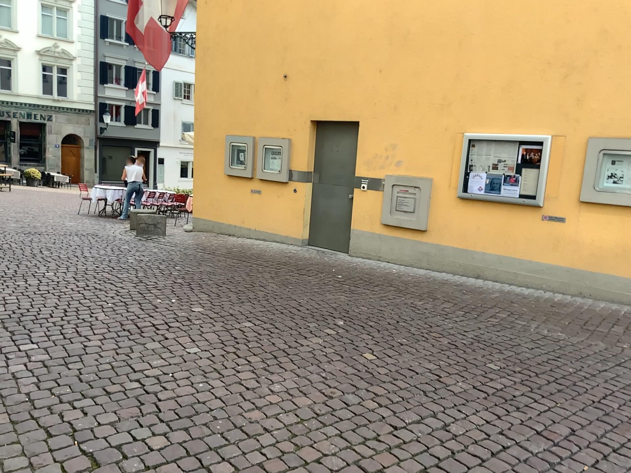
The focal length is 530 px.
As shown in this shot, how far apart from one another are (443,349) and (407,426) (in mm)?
1423

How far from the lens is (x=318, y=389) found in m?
3.21

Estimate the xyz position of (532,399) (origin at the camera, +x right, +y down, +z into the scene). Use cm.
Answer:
(138, 101, 327)

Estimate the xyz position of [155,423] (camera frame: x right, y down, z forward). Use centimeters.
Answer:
(-78, 94, 263)

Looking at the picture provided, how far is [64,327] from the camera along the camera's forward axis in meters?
3.94

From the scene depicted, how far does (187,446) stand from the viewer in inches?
96.8

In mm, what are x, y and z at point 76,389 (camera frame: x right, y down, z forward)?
(-1309, 853, 2938)

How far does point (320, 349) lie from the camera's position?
391cm

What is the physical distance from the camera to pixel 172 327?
412 cm

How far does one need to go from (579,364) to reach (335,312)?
2.06m

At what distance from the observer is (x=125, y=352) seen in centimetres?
353

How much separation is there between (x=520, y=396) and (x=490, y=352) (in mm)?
851

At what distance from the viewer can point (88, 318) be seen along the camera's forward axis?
13.8 feet

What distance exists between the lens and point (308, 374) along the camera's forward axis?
3.43 metres

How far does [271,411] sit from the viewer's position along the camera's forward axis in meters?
2.88
